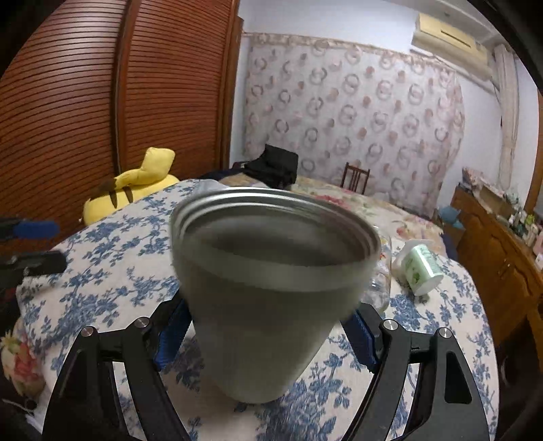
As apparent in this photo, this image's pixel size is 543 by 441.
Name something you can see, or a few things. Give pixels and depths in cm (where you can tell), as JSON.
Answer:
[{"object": "grey metal cup", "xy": [272, 288]}, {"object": "small green-and-white cup", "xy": [419, 268], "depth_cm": 21.2}]

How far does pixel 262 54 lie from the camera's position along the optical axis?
64.06 inches

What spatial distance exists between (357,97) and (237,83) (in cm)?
122.6

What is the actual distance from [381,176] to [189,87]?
1.755 m

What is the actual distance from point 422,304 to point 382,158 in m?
1.846

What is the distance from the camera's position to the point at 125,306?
0.169 m

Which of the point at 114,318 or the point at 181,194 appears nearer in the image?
the point at 114,318

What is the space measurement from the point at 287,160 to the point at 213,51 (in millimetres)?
818

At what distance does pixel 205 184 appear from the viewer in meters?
0.321

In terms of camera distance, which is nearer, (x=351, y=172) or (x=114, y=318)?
(x=114, y=318)

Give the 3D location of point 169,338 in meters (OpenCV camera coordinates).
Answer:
(-0.039, 0.046, 0.070)

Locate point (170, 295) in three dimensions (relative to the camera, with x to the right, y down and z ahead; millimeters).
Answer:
(-101, 74, 195)

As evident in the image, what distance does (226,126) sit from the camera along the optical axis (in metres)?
1.306

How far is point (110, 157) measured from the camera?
25.48 inches

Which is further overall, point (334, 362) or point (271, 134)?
point (271, 134)

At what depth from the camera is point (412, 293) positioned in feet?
0.741

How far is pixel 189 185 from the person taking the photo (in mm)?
446

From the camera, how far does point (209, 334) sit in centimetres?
7.3
